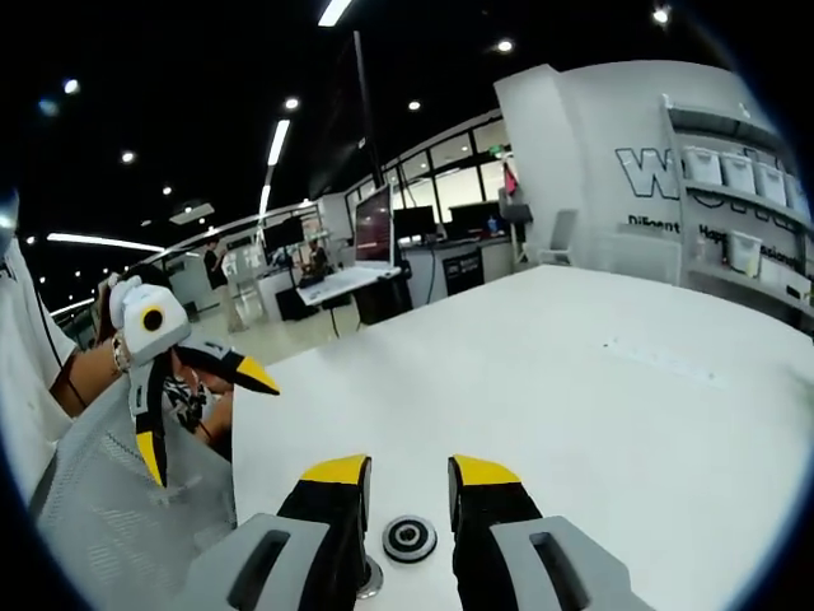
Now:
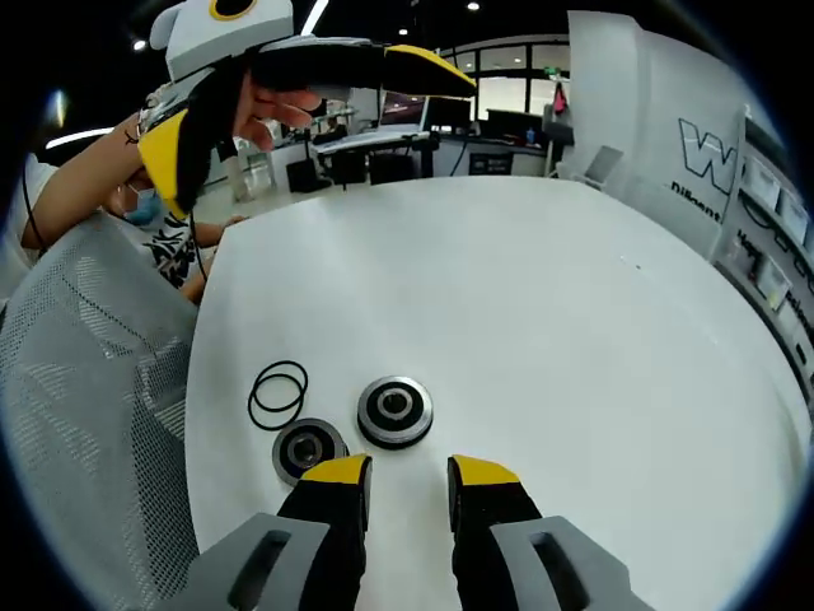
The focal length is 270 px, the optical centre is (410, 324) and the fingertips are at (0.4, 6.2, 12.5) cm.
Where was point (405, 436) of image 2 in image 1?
[417, 553]
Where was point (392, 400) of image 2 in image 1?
[405, 533]
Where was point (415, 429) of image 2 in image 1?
[424, 548]
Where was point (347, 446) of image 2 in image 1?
[378, 565]
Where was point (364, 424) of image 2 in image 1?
[388, 550]
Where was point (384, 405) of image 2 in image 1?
[400, 536]
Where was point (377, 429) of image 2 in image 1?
[397, 552]
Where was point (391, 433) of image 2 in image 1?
[407, 553]
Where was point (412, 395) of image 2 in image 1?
[419, 528]
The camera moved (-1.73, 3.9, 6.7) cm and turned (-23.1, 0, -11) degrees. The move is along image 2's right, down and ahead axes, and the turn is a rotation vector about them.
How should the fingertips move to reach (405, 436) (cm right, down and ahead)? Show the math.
Same point in image 1: (417, 553)
Lens distortion: too large to triangulate
Depth ≈ 13.2 cm
Right of the camera ≈ -0.3 cm
Down from the camera ≈ 5.9 cm
From the fingertips = (right, down, depth) − fingertips = (-0.3, 5.9, 13.2) − (0.4, 6.2, 12.5) = (-0.7, -0.3, 0.7) cm
Would closing now pinch that exact spot? maybe
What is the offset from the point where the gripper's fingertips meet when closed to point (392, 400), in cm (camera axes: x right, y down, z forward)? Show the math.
Same point in image 1: (405, 533)
Lens distortion: too large to triangulate
Depth ≈ 14.6 cm
Right of the camera = (x − centre x) × depth / focal length = (392 − 410) × 14.6 / 270 = -1.0 cm
Down from the camera = (y − centre y) × depth / focal length = (400 − 324) × 14.6 / 270 = 4.1 cm
From the fingertips = (right, down, depth) − fingertips = (-1.0, 4.1, 14.6) − (0.4, 6.2, 12.5) = (-1.4, -2.1, 2.1) cm
Would closing now pinch that exact spot? no
